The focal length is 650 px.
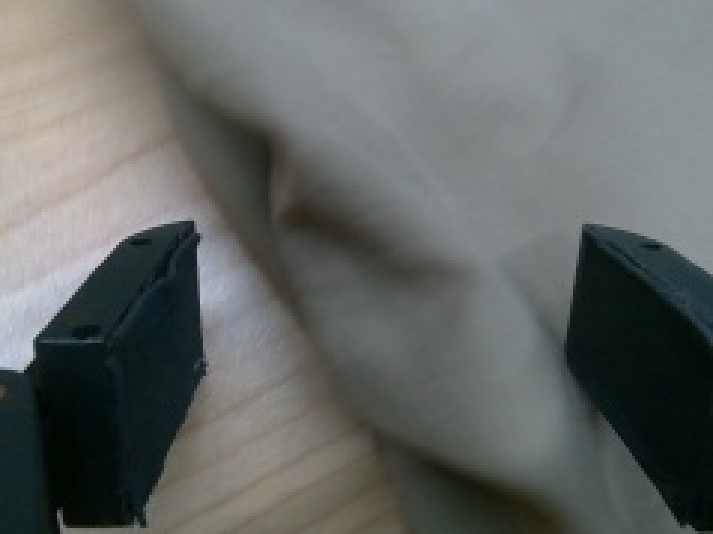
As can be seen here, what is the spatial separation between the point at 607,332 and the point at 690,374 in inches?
0.65

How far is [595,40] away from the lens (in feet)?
0.485

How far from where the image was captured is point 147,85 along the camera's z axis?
0.420 ft

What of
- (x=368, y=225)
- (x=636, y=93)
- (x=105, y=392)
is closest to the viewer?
(x=105, y=392)

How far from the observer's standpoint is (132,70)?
0.129 metres

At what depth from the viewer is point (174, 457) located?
10.2cm

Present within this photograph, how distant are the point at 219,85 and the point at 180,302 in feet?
0.150

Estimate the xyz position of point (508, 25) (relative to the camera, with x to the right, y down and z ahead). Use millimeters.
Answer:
(34, -54, 145)

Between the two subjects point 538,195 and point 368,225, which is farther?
point 538,195

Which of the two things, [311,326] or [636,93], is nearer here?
[311,326]

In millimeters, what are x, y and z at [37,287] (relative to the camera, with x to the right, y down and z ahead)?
(-55, 4, 108)

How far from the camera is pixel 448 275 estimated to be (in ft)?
0.318

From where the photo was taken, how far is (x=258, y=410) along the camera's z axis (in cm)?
10.7

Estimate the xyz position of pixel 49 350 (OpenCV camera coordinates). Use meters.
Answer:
(-0.031, 0.008, 0.064)

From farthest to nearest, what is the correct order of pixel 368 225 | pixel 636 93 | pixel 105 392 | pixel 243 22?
pixel 636 93 → pixel 243 22 → pixel 368 225 → pixel 105 392

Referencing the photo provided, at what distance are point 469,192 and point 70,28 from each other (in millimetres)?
90

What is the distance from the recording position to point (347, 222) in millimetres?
97

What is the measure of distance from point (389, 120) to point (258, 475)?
0.070 m

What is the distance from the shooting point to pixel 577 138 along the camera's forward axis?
13.7 centimetres

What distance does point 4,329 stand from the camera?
0.343ft

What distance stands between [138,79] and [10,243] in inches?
1.65

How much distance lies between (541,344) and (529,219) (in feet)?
0.104

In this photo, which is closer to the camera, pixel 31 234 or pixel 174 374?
pixel 174 374
